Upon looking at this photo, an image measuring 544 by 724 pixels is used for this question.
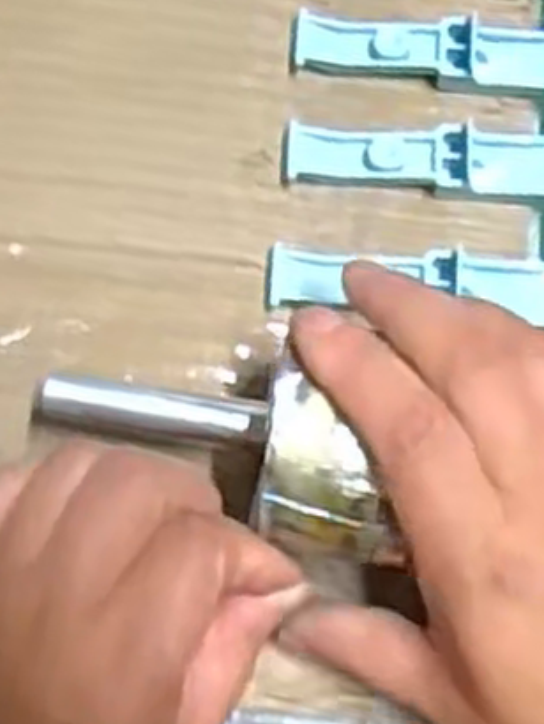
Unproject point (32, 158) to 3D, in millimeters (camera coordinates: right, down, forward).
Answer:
(-78, -66, 405)

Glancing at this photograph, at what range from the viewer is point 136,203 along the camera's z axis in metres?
0.40

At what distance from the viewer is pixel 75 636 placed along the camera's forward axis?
11.77 inches

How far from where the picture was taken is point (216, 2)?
421 mm

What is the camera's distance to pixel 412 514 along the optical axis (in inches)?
11.96

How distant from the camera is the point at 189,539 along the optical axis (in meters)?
0.31

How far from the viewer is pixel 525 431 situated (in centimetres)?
31.3

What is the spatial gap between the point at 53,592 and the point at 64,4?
211mm

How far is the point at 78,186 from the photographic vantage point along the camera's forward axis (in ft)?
1.32

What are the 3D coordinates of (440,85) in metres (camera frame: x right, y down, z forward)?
(0.055, -0.091, 0.416)

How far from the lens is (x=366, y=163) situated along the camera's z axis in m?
0.40

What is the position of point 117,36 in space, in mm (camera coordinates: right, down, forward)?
(-52, -110, 419)

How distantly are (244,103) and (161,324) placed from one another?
8.0cm

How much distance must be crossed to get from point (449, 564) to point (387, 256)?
12.3 centimetres

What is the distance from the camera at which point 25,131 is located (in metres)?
0.41

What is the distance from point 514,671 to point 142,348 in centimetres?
15.0

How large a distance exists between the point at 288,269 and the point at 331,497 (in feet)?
0.32

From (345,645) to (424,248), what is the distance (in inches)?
5.05
